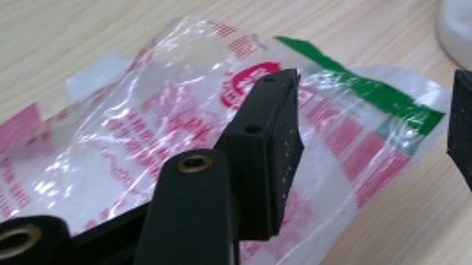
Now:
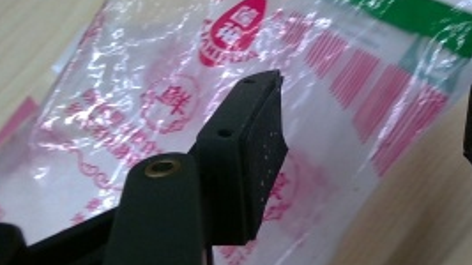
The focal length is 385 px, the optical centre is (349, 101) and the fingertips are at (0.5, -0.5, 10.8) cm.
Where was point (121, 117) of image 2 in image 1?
[151, 135]
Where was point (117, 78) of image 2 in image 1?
[153, 103]
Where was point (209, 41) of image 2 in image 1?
[230, 89]
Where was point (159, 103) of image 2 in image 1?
[184, 129]
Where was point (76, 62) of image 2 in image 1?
[122, 85]
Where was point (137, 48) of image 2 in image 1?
[172, 83]
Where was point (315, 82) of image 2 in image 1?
[313, 134]
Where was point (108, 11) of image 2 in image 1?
[156, 50]
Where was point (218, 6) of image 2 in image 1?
[238, 63]
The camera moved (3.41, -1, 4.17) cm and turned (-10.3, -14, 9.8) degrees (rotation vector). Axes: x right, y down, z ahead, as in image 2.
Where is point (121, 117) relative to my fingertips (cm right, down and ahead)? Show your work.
In image 1: (151, 135)
Lens distortion: small
Without the rotation = (151, 135) rotated by (10.3, 14, -9.8) degrees = (261, 88)
Shift in x = 261 - 121 = 140 px
Pixels from centre = 261 - 349 = -88 px
Depth = (focal length · move right - pixels from centre · move ahead) / shift = (385 · 3.41 - (-88) · 4.17) / 140 = (1312.85 - (-366.96)) / 140 = 1679.81 / 140 = 12.0 cm
Right of the camera = (x - centre x) · depth / focal length = (121 - 349) · 12.0 / 385 = -7.1 cm
Down from the camera = (y - centre y) · depth / focal length = (117 - 101) · 12.0 / 385 = 0.5 cm
From the fingertips = (right, down, depth) - fingertips = (-7.1, 0.5, 12.0) - (0.5, -0.5, 10.8) = (-7.6, 1.0, 1.2) cm
Is that point where the fingertips would close? no
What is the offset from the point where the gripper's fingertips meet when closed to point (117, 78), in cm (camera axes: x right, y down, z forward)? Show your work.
In image 1: (153, 103)
Lens distortion: small
Without the rotation = (153, 103) rotated by (10.3, 14, -9.8) degrees = (256, 59)
Shift in x = 256 - 117 = 139 px
Pixels from centre = 256 - 349 = -93 px
Depth = (focal length · move right - pixels from centre · move ahead) / shift = (385 · 3.41 - (-93) · 4.17) / 139 = (1312.85 - (-387.81)) / 139 = 1700.66 / 139 = 12.2 cm
Right of the camera = (x - centre x) · depth / focal length = (117 - 349) · 12.2 / 385 = -7.4 cm
Down from the camera = (y - centre y) · depth / focal length = (78 - 101) · 12.2 / 385 = -0.7 cm
From the fingertips = (right, down, depth) - fingertips = (-7.4, -0.7, 12.2) - (0.5, -0.5, 10.8) = (-7.9, -0.2, 1.4) cm
Is that point where the fingertips would close? no
